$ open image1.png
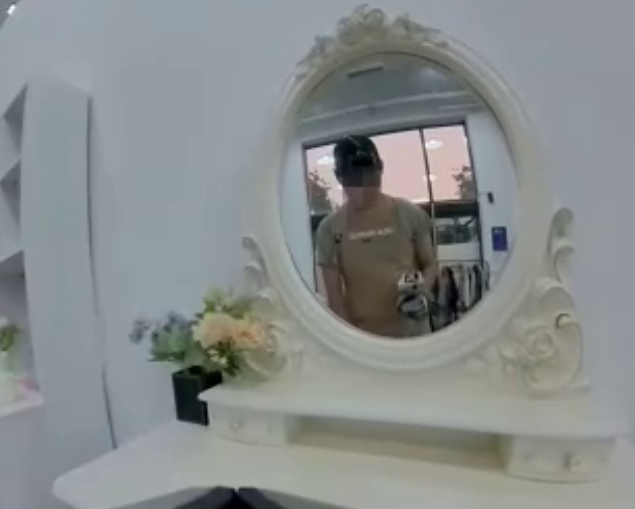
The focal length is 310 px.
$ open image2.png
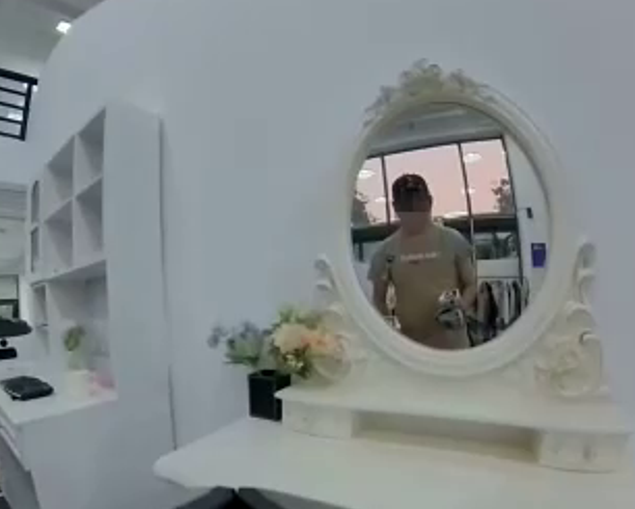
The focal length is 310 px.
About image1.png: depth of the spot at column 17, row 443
That's 557 millimetres.
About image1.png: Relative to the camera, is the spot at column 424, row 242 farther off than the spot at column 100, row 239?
No
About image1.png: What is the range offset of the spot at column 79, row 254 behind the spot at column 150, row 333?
That's about 214 millimetres.
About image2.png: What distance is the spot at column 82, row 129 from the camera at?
1159 millimetres.
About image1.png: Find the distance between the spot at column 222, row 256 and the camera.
Close to 762 millimetres.
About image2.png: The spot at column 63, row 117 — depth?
The depth is 1934 millimetres.
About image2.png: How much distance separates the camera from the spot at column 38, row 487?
That's 539 millimetres.
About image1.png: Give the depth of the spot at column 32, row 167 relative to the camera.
I'd estimate 800 millimetres.
